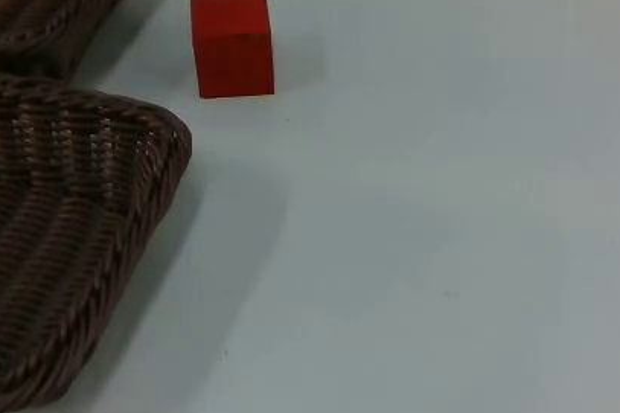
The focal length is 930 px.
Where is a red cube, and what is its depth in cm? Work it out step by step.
Position in the image: (229, 17)
Edges: (194, 44), (271, 39)
Apparent size = √((271 - 194)² + (44 - 39)²) = 77 px
True size ≈ 4.7 cm
Distance = focal length × true size / apparent size = 930 × 4.7 / 77 = 56.8 cm
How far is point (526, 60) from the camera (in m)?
0.622
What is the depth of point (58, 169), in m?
0.520
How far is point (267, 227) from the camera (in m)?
0.525
